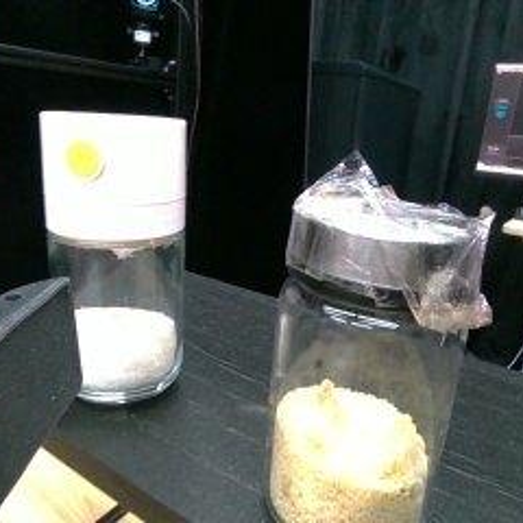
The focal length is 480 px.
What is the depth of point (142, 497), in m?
0.173
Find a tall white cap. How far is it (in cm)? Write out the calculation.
Location: (114, 155)
Edge pixels: (44, 176), (184, 176)
Size in pixels = 184 - 44 = 140 px
Physical size ≈ 5.5 cm
Distance = focal length × physical size / size in pixels = 480 × 5.5 / 140 = 18.9 cm
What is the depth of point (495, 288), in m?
1.897
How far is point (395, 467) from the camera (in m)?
0.138
